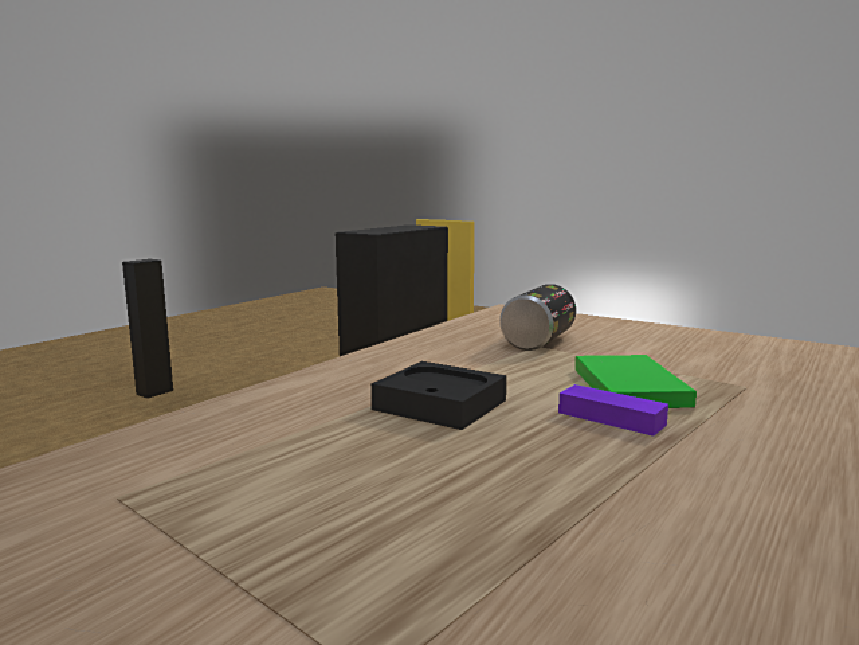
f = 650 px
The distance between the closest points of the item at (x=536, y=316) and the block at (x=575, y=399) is 187 millimeters.
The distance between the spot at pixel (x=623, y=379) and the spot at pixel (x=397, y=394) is 238 millimeters.
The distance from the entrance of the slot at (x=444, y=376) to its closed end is 6 millimeters.
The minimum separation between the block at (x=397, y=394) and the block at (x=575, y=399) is 58 millimeters.
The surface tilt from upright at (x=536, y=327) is 0°.
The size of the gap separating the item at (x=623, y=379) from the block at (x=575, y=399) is 7 millimeters.
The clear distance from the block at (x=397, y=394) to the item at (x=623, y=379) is 98 millimeters.
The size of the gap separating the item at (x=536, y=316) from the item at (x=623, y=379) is 75 millimeters.
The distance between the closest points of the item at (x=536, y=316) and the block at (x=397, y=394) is 186 millimeters.
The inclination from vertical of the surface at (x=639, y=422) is 0°.
